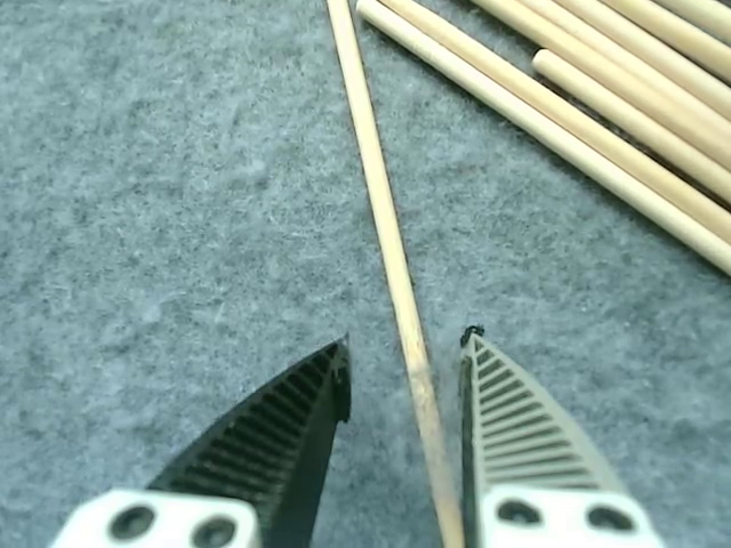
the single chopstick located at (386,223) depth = 13.8 centimetres
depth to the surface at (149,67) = 15.5 centimetres
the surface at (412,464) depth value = 13.3 centimetres
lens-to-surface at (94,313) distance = 15.0 centimetres
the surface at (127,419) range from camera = 14.5 centimetres
